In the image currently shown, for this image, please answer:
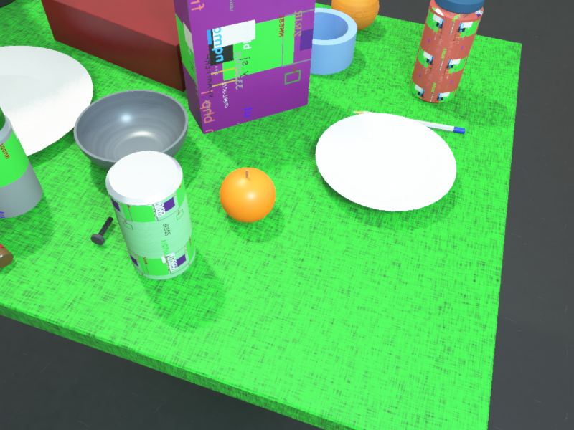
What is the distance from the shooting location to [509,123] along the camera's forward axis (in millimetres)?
708

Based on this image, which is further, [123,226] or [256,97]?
[256,97]

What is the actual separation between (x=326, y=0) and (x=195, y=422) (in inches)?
74.04

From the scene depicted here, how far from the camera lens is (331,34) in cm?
81.1

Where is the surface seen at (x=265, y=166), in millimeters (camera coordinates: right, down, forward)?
(-26, -59, 642)

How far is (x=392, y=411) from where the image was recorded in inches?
17.88

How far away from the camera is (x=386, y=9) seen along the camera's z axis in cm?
229.8

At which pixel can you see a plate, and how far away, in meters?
(385, 162), 0.647 meters

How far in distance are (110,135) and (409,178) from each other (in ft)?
1.216

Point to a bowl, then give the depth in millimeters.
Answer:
(130, 126), 667 millimeters

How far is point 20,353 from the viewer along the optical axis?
1228 mm

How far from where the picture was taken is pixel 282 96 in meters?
0.688

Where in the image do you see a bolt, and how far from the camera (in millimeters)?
[99,236], 549 millimeters

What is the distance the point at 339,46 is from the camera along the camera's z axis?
0.739m

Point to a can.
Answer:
(153, 213)

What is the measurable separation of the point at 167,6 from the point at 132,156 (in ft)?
1.173

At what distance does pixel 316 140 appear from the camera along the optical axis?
2.213 feet

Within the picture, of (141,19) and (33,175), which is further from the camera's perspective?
(141,19)

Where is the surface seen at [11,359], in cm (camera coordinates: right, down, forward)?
(-63.9, 33.5, 121.9)

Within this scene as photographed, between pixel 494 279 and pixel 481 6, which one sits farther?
pixel 481 6

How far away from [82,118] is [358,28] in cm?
44.5
